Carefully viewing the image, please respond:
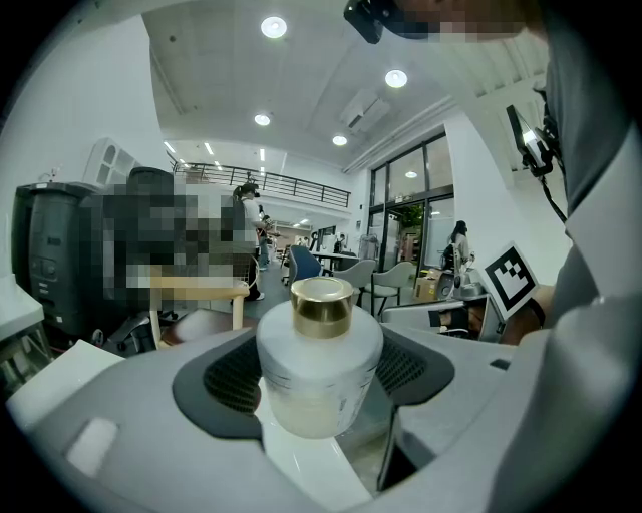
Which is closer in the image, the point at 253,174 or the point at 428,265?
the point at 428,265

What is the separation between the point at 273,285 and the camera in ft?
9.63

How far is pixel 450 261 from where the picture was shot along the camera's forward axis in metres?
1.80

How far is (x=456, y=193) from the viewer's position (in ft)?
8.38

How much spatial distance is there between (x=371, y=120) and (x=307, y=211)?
13.148 ft

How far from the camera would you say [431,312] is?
14.5 centimetres

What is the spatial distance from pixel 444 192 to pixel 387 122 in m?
3.12

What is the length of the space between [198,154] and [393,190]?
7.98 metres

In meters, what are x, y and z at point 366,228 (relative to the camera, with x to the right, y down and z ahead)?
(1.894, -1.037, 5.949)

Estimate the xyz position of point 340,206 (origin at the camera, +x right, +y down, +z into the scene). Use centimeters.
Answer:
(88.1, -203.3, 626.4)

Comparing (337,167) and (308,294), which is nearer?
(308,294)

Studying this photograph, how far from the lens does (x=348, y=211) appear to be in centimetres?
641.0

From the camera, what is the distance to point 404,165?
4.38 metres

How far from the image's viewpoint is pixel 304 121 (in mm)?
4343

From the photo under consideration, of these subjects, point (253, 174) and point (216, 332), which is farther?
point (253, 174)

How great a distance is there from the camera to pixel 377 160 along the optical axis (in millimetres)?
4964

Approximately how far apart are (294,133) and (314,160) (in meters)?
1.40

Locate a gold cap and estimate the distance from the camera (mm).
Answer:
(322, 313), 59 mm
